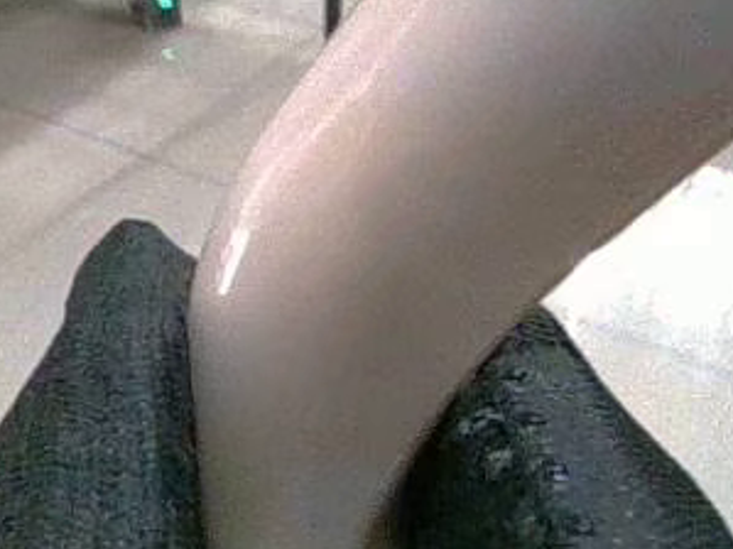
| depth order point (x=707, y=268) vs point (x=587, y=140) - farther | Point (x=707, y=268). |
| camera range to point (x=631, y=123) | 0.064 metres. |
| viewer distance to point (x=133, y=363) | 0.064 metres. |
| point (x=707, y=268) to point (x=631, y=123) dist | 1.183 metres. |
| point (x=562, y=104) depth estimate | 0.063 metres. |
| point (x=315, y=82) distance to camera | 0.068 metres. |
